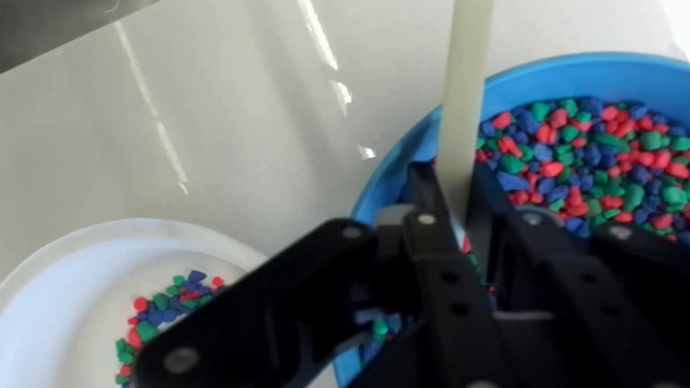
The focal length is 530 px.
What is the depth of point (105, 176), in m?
0.249
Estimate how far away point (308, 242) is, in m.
0.117
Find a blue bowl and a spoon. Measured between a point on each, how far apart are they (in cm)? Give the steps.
Blue bowl: pixel (613, 72), depth ≈ 17.2 cm
Spoon: pixel (466, 57), depth ≈ 14.9 cm
Gap in the image plane ≈ 5.3 cm
Depth gap = 17.2 − 14.9 = 2.3 cm
Distance = √(gap in the image plane² + depth gap²) = √(5.3² + 2.3²) = 5.8 cm
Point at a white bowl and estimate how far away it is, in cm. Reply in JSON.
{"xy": [34, 300], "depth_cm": 20.6}
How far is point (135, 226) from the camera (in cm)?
19.2
